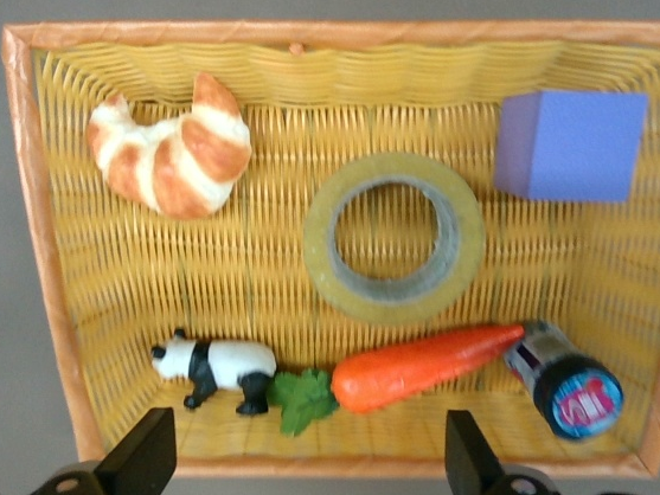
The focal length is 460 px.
distance from camera to pixel (251, 462), in cm?

Roughly 30.4 centimetres.

distance from camera to pixel (552, 390), in cm?

The camera is 26.8 centimetres from pixel (552, 390).

please estimate depth for pixel (471, 432)
I need it in cm.

It's 12.8 centimetres away.

What's the z-distance of pixel (500, 195) from the camera, in cm?

32.7 centimetres or so.

Which lies at a shorter distance from the camera: pixel (210, 254) or pixel (622, 25)?

It looks like pixel (622, 25) is nearer.

dist pixel (471, 432) to pixel (622, 25), in cm?

Just about 24.5 centimetres.

